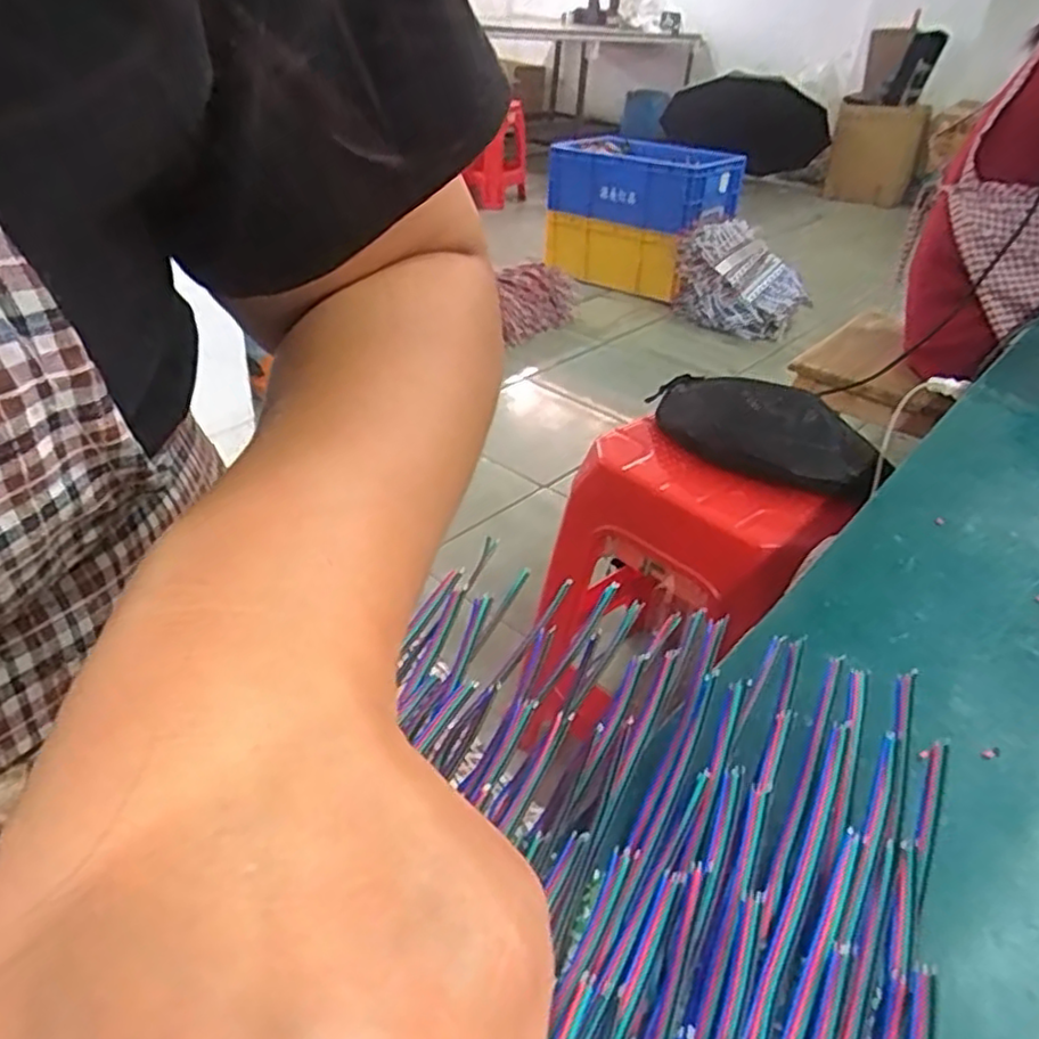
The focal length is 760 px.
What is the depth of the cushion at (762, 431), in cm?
86.0
